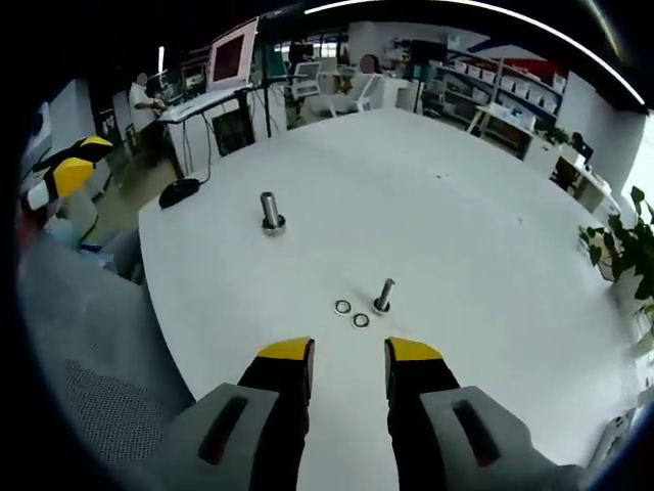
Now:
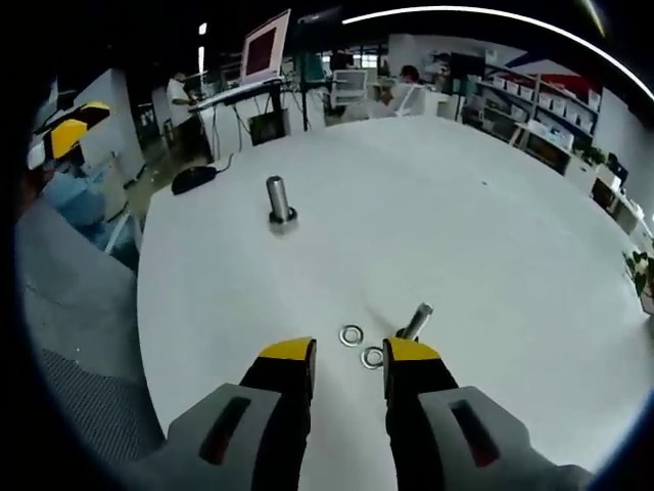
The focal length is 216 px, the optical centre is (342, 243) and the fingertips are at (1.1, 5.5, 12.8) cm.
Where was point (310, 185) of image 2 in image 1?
[289, 192]
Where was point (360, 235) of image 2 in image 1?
[337, 233]
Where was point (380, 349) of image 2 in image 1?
[364, 315]
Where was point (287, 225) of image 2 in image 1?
[278, 230]
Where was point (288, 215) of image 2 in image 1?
[279, 222]
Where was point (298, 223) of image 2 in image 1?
[286, 227]
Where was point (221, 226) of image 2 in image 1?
[218, 236]
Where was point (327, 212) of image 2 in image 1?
[308, 215]
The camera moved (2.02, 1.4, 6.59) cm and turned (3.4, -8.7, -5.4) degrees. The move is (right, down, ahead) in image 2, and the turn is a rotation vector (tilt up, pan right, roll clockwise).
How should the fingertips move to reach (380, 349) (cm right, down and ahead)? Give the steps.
Same point in image 1: (364, 315)
Lens distortion: too large to triangulate
Depth by eye ~ 15.2 cm
Right of the camera ~ 3.0 cm
Down from the camera ~ 8.2 cm
From the fingertips = (right, down, depth) - fingertips = (3.0, 8.2, 15.2) - (1.1, 5.5, 12.8) = (1.9, 2.7, 2.4) cm
Between the fingers? no
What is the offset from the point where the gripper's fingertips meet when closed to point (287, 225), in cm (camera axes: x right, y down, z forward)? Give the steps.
Same point in image 1: (278, 230)
Lens distortion: small
Without the rotation = (278, 230) rotated by (-3.4, 8.7, 5.4) degrees = (313, 239)
Disparity in x = 313 - 287 = 26 px
Pixels from centre = 313 - 342 = -29 px
Depth = (focal length * move right - pixels from centre * move ahead) / disparity = (216 * 2.02 - (-29) * 6.59) / 26 = (436.32 - (-191.11)) / 26 = 627.43 / 26 = 24.1 cm
Right of the camera ~ -6.3 cm
Down from the camera ~ -2.1 cm
From the fingertips = (right, down, depth) - fingertips = (-6.3, -2.1, 24.1) - (1.1, 5.5, 12.8) = (-7.4, -7.6, 11.3) cm
Between the fingers? no
